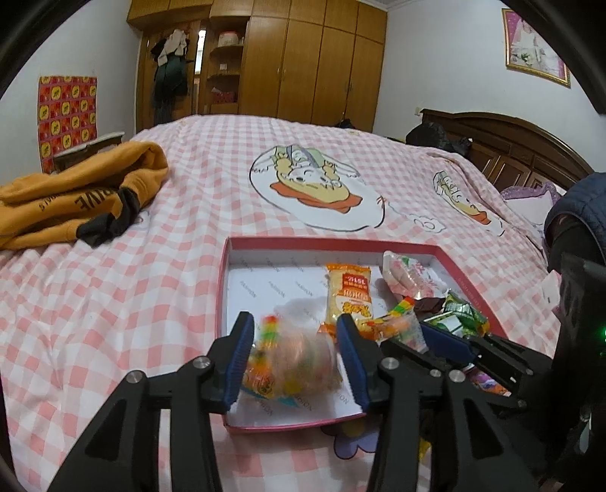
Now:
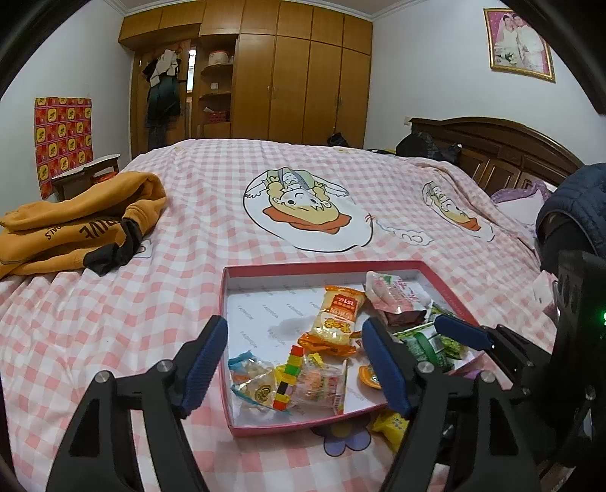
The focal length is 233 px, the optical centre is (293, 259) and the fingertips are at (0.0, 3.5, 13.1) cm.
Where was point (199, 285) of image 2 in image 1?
[197, 257]
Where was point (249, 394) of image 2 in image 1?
[251, 385]
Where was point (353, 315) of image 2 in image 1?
[368, 296]
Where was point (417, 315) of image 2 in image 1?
[435, 303]
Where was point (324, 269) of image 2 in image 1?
[335, 246]
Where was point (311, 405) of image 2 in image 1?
[323, 401]
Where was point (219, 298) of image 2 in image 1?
[219, 272]
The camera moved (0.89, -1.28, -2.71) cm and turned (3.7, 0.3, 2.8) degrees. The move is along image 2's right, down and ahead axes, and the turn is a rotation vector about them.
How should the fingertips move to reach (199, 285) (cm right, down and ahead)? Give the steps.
In image 1: (197, 257)
Lens distortion: small
Without the rotation = (197, 257) rotated by (-3.7, -0.3, -2.8) degrees = (196, 277)
Shift in y = 277 - 285 = -8 px, too small to triangulate
Depth by eye ~ 25.9 cm
Right of the camera ~ -11.2 cm
Down from the camera ~ 3.1 cm
Offset = (right, down, depth) - fingertips = (-11.2, 3.1, 25.9) - (0.0, 3.5, 13.1) = (-11.2, -0.4, 12.8) cm
Would closing now pinch that exact spot? no
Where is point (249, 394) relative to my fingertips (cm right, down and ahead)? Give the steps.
In image 1: (251, 385)
Lens distortion: too large to triangulate
Depth by eye ~ 13.9 cm
Right of the camera ~ -3.0 cm
Down from the camera ~ 9.4 cm
Offset = (right, down, depth) - fingertips = (-3.0, 9.4, 13.9) - (0.0, 3.5, 13.1) = (-3.0, 5.9, 0.8) cm
Would closing now pinch that exact spot? no
